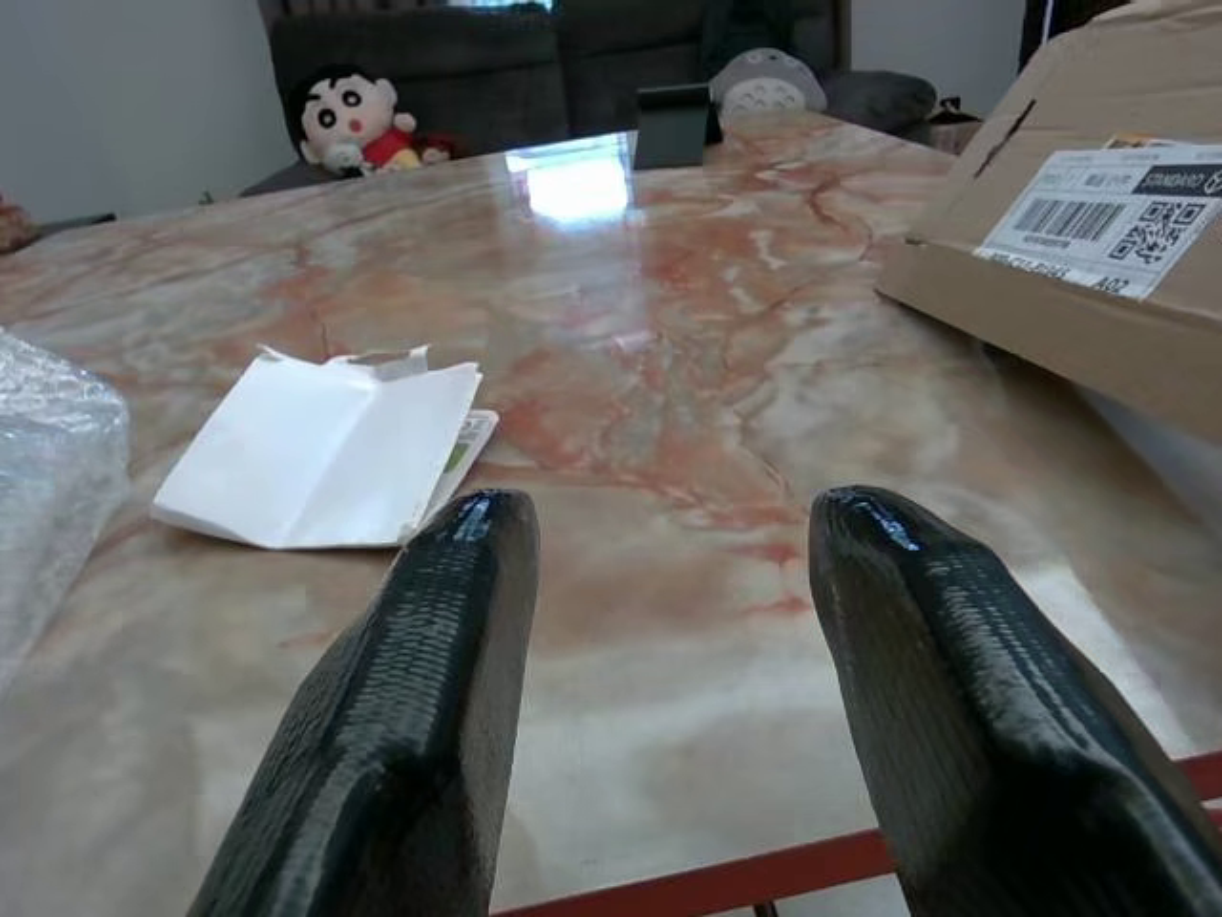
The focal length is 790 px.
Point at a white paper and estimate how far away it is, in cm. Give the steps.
Pixel: (325, 449)
Opposite edges: (185, 450), (483, 446)
Apparent size = √((483 - 185)² + (450 - 446)²) = 298 px
True size ≈ 10.7 cm
Distance from the camera = focal length · true size / apparent size = 790 · 10.7 / 298 = 28.4 cm
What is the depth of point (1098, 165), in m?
0.273
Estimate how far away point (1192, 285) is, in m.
0.211
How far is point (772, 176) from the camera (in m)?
0.621
